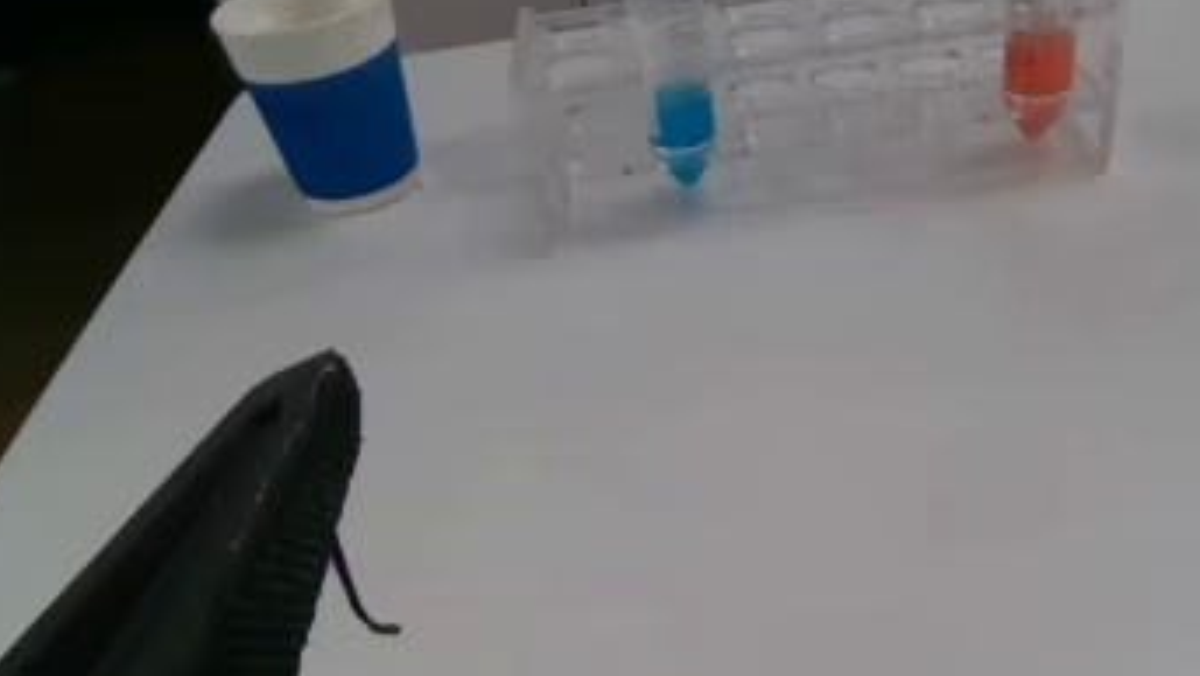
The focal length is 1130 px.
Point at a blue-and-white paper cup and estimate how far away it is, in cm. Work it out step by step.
Location: (309, 36)
Endpoints: (256, 103), (401, 80)
Apparent size = sqrt((401 - 256)**2 + (103 - 80)**2) = 147 px
True size ~ 6.3 cm
Distance = focal length * true size / apparent size = 1130 * 6.3 / 147 = 48.4 cm
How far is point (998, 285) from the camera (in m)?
0.414
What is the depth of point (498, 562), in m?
0.344
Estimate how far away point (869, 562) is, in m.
0.324
